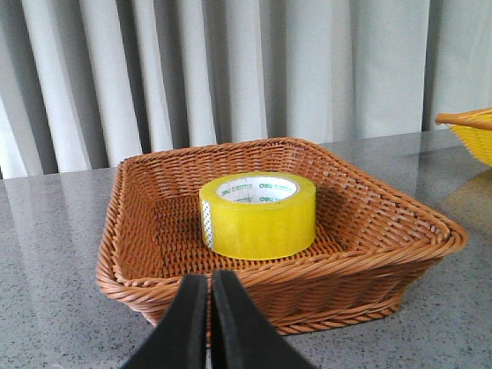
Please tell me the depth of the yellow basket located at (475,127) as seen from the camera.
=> About 563 millimeters.
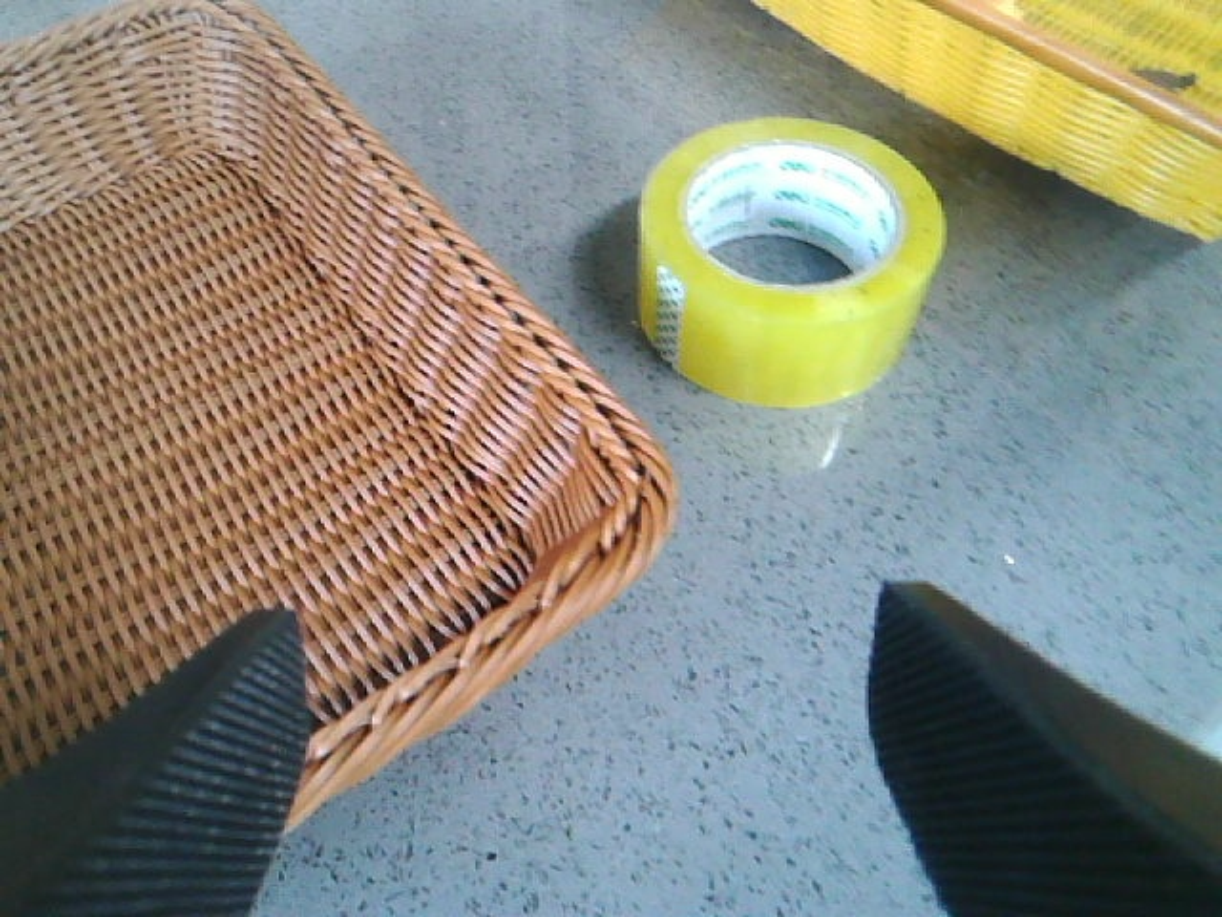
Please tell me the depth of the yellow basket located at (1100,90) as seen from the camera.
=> About 371 millimeters.
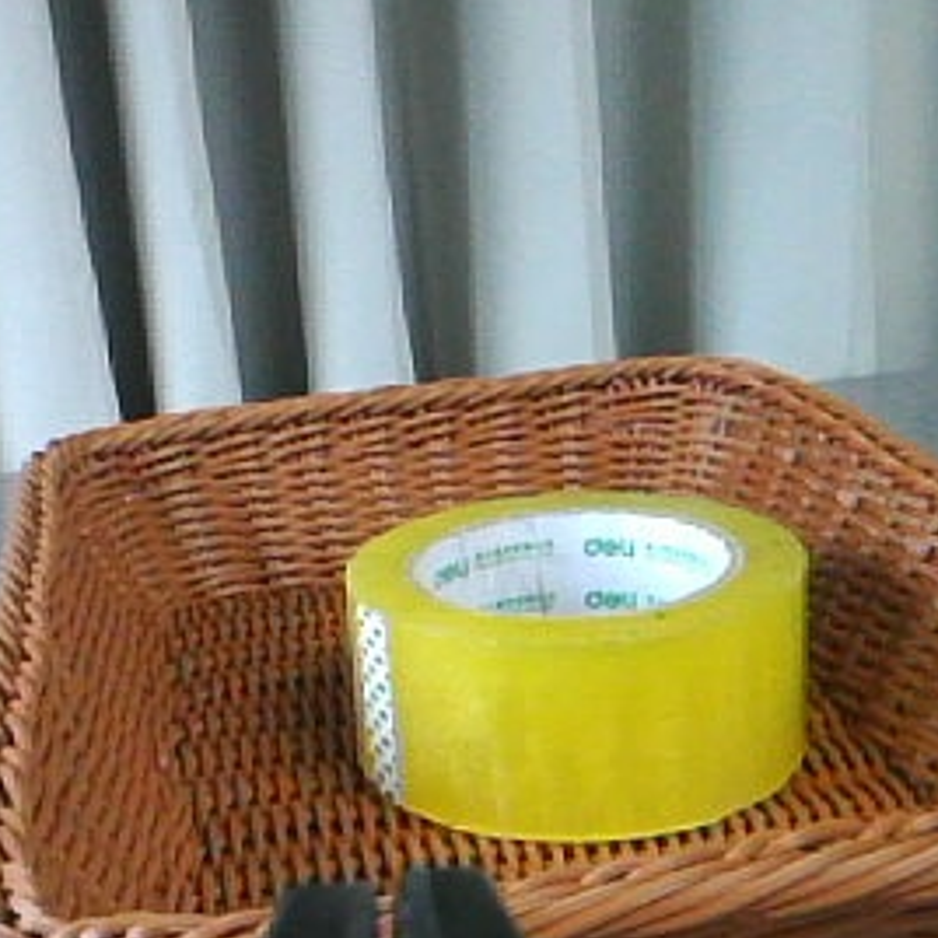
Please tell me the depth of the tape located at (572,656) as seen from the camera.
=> About 365 millimeters.
